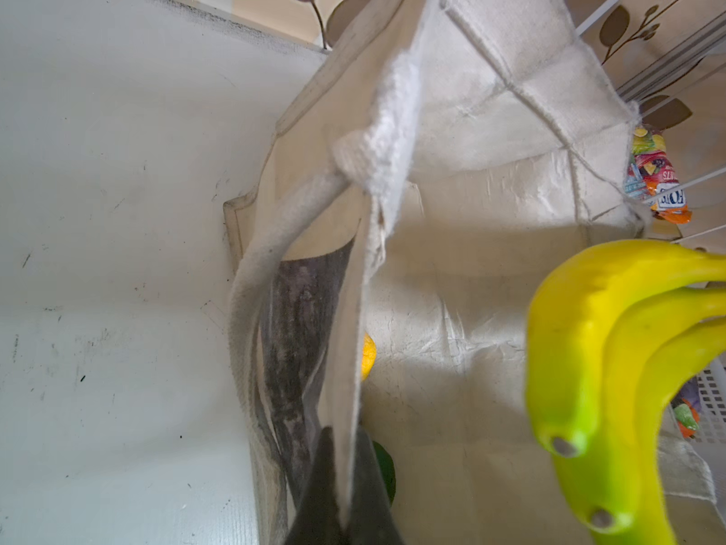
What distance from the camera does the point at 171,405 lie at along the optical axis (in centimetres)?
26.0

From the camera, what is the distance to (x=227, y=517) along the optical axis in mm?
256

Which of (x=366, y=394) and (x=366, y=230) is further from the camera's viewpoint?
(x=366, y=394)

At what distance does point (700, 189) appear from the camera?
0.65 m

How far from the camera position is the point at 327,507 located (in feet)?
0.21

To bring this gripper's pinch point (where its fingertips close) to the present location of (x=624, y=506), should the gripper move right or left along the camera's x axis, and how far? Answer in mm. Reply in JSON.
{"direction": "right", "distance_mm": 122}

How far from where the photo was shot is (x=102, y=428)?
232mm

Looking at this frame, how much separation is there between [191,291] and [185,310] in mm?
19

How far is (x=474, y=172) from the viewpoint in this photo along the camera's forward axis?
0.25 m

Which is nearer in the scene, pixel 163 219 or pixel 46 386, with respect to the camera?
pixel 46 386

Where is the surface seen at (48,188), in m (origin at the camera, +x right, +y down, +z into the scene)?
(-0.291, -0.073, 0.262)

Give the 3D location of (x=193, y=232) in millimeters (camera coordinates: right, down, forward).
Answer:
(-182, -40, 315)

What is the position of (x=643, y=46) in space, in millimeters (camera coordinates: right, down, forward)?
(535, -406, 634)

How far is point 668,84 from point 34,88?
3.578 feet

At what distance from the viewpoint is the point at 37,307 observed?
0.23 m

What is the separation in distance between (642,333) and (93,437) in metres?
0.38

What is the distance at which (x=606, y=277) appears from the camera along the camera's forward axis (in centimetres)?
16.3

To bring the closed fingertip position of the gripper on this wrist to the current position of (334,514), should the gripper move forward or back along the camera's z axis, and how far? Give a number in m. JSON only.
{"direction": "back", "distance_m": 0.030}

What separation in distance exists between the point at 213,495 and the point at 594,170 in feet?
1.21

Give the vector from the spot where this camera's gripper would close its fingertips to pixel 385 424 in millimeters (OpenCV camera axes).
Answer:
(30, 102, 240)

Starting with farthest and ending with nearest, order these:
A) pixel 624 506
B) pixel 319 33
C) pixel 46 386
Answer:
pixel 319 33, pixel 46 386, pixel 624 506

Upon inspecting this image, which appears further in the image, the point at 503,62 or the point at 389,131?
the point at 503,62

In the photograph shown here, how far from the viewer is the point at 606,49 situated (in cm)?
62.8

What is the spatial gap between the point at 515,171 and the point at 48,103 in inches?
17.15

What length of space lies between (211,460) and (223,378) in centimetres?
6.6

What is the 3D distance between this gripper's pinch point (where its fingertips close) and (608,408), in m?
0.13

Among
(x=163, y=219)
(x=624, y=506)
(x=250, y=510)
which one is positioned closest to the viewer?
(x=624, y=506)
